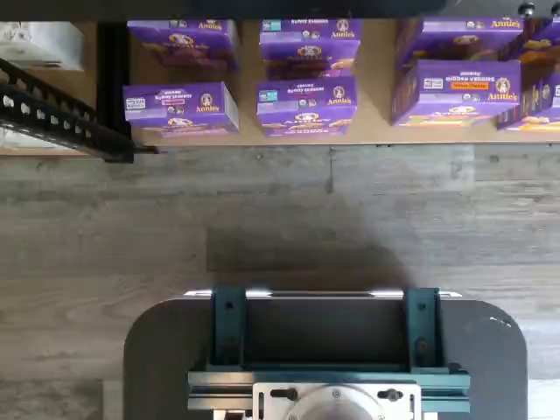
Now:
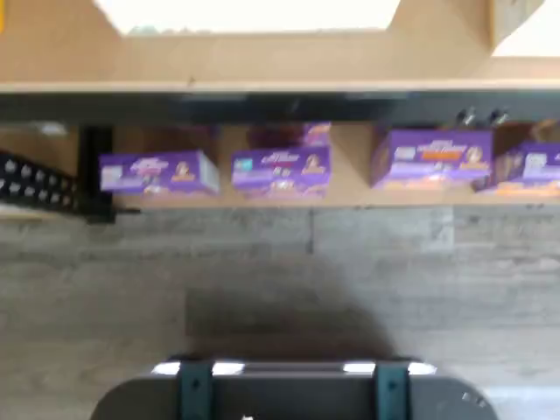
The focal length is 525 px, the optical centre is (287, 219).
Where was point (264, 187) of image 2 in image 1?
[288, 121]
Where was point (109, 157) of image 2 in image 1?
[132, 87]
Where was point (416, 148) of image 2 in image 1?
[445, 78]
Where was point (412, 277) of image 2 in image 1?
[431, 216]
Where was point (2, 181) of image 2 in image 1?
[28, 107]
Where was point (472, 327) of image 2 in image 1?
[490, 264]
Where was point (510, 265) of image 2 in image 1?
[529, 203]
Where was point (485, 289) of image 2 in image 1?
[503, 227]
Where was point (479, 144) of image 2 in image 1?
[507, 77]
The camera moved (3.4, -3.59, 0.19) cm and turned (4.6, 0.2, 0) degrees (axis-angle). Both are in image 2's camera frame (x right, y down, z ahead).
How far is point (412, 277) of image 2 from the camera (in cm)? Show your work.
Same point in image 1: (431, 216)
Lens distortion: small
Without the rotation = (431, 216) rotated by (-4.6, -0.2, 0) degrees = (429, 258)
Shift in y = 258 - 277 = -19 px
Pixels from centre = 258 - 219 = 39 px
Depth = (focal length · move down - pixels from centre · move ahead) / shift = (525 · (-3.59) - 39 · 0.19) / (-19) = (-1884.75 - 7.41) / (-19) = -1892.16 / (-19) = 99.6 cm
